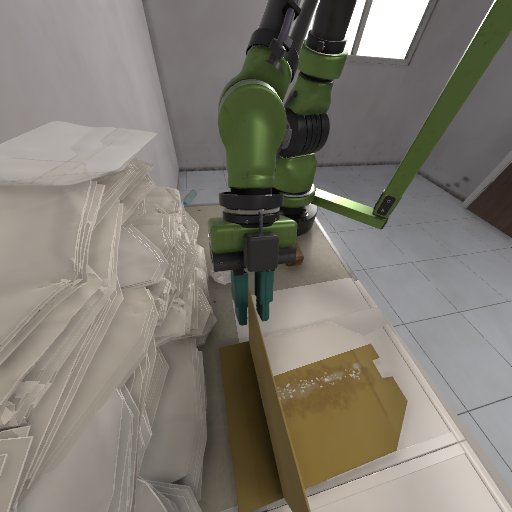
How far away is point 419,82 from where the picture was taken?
205.2 centimetres

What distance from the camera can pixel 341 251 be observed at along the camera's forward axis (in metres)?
1.504

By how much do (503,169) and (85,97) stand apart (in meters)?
2.877

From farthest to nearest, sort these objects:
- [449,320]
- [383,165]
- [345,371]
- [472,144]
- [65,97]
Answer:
[383,165], [472,144], [449,320], [65,97], [345,371]

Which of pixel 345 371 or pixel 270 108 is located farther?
pixel 345 371

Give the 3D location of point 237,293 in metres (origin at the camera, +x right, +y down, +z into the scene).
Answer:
(-0.022, 0.045, 0.240)

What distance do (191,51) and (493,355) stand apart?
278.2 cm

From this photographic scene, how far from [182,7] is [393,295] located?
241.7cm

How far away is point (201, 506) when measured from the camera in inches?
8.47

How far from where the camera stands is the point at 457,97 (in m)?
0.288

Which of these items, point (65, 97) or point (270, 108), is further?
point (65, 97)

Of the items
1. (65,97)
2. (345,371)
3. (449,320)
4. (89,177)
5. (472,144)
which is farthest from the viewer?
(472,144)

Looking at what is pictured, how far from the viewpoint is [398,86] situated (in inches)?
80.28

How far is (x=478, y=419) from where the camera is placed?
0.857 metres

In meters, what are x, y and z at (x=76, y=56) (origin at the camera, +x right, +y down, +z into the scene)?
(-0.476, -0.529, 0.533)

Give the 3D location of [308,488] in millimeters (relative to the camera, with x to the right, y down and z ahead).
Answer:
(59, 263, 228)

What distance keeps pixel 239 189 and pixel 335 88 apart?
8.069 ft

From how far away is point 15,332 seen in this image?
12.7 centimetres

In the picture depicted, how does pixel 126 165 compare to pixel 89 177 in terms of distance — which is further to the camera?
pixel 126 165

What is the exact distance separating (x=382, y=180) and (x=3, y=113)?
2856 mm

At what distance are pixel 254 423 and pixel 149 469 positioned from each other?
0.399 ft

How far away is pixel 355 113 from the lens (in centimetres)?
214.1

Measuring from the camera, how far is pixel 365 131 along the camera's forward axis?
2304 mm
